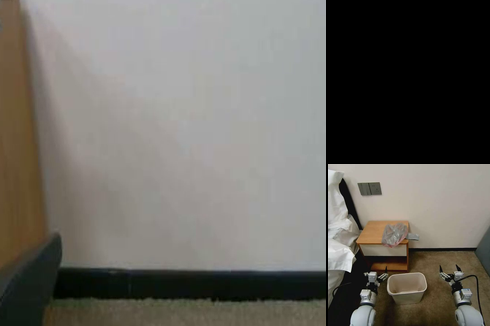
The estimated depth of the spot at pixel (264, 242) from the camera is 66.8 centimetres.
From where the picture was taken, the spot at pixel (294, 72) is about 58.9 centimetres away.
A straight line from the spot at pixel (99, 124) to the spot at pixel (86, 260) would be 21.2 centimetres long.
